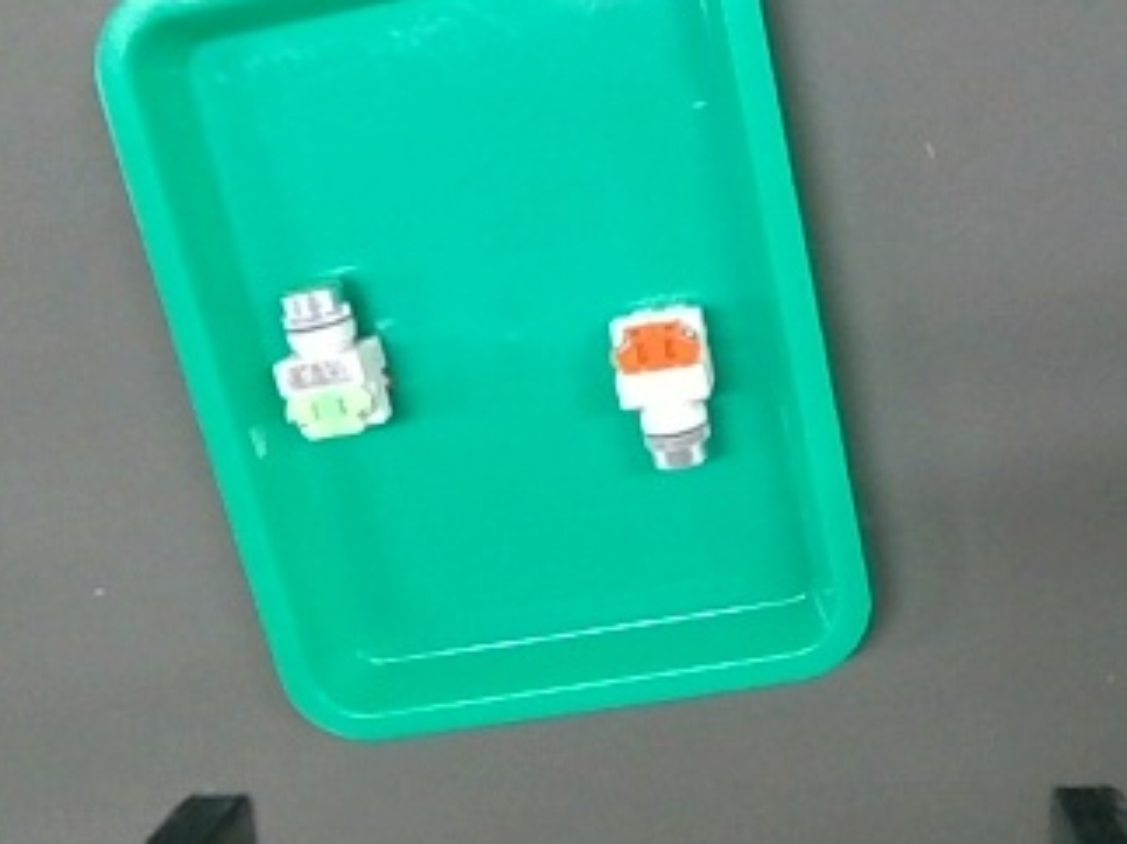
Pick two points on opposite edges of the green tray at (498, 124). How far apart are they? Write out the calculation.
Real size ≈ 26.0 cm
Opposite edges: (191, 385), (806, 262)
Apparent size = sqrt((806 - 191)^2 + (385 - 262)^2) = 627 px
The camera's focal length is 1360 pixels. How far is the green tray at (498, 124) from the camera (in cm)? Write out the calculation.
Distance = focal length * real size / apparent size = 1360 * 26.0 / 627 = 56.4 cm
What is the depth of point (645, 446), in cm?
58.7
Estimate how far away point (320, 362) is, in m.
0.558
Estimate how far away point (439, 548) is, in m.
0.607
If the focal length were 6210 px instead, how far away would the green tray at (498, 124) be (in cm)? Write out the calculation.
Distance = focal length * real size / apparent size = 6210 * 26.0 / 627 = 257.5 cm
